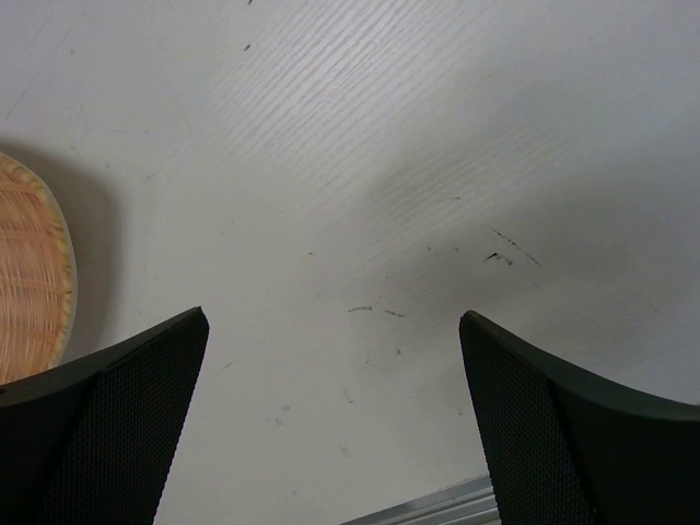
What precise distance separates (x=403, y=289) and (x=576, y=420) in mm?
176

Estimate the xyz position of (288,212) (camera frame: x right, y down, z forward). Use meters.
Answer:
(-0.037, -0.033, 0.252)

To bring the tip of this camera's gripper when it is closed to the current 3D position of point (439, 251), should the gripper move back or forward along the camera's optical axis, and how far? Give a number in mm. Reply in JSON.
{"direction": "forward", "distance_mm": 85}

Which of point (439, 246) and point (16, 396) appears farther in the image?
point (439, 246)

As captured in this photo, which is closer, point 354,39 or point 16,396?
point 16,396

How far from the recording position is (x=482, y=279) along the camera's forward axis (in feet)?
0.77

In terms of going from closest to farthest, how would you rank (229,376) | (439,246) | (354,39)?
(354,39) < (439,246) < (229,376)

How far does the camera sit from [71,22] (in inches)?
9.80

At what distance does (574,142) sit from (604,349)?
0.364 ft

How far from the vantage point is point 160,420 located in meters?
0.11

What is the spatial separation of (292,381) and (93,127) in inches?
8.26

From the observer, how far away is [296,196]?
247mm

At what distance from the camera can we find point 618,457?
0.203 ft

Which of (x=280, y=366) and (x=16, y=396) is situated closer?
(x=16, y=396)

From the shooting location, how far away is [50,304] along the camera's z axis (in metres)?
0.32

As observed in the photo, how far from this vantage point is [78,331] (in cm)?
34.0

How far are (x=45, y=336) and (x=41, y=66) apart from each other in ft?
0.63

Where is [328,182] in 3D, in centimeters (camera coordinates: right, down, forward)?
(-1.2, -4.8, 23.9)

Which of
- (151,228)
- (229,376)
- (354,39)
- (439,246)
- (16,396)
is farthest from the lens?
(229,376)

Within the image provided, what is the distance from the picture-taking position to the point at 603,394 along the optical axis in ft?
0.25

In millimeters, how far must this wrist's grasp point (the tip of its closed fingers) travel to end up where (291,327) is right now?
136

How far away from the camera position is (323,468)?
317mm

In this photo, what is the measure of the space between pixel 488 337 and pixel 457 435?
0.18 metres

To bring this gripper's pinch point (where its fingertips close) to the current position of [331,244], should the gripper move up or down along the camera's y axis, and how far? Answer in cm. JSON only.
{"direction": "up", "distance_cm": 3.1}

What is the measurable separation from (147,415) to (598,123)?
0.21 meters

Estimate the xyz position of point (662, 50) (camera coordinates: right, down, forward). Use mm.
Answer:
(131, -92, 178)

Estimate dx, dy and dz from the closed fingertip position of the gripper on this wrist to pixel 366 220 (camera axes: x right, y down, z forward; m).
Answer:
(0.016, -0.044, 0.091)
